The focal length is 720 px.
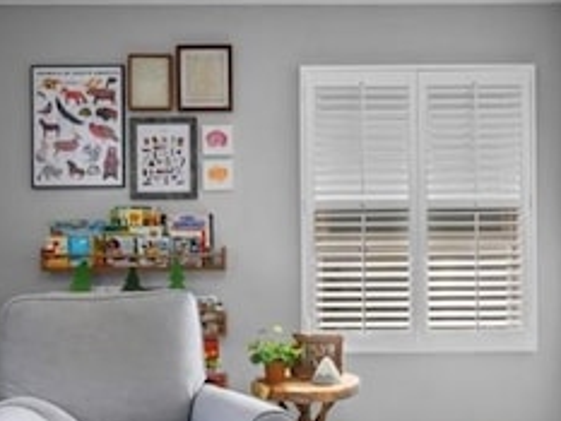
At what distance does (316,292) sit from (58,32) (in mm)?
1895

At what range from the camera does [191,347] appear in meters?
2.82

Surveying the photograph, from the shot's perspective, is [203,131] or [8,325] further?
[203,131]

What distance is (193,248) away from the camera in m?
3.59

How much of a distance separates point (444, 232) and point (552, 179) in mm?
614

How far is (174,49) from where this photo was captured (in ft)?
12.2

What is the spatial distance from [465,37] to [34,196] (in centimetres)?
237

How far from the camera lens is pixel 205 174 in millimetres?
3701

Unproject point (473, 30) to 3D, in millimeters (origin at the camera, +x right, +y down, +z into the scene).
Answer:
(990, -924, 3727)

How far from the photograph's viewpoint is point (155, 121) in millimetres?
3706

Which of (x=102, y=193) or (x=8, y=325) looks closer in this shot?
(x=8, y=325)

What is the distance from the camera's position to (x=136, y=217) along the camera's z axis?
143 inches

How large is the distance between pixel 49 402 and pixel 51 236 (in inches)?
49.8

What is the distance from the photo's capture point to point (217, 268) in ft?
11.7

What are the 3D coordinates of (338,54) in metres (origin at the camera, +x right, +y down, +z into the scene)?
(0.30, -0.80, 3.74)

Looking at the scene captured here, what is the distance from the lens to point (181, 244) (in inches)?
142

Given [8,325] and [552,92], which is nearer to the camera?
[8,325]

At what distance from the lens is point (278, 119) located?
3.72 meters

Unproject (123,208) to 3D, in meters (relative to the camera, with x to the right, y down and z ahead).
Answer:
(-0.80, -0.01, 3.67)

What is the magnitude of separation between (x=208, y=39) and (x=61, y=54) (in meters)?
0.77

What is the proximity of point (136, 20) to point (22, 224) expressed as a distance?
1.21m
